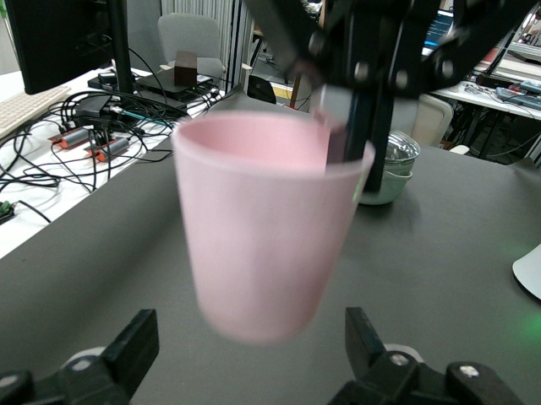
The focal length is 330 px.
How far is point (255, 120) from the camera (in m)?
0.238
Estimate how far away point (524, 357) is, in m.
0.553
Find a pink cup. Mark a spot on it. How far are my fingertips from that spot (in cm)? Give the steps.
Where the fingertips would meet: at (252, 329), depth ≈ 16.4 cm
Pink cup: at (267, 211), depth ≈ 15.8 cm
Forward = object depth − fingertip depth = 15.8 − 16.4 = -0.6 cm
Right of the fingertips ≈ 0.8 cm
Down from the fingertips ≈ -6.0 cm
Straight-line distance = √(forward² + right² + down²) = √((-0.6)² + 0.8² + (-6.0)²) = 6.1 cm
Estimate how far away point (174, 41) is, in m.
2.029
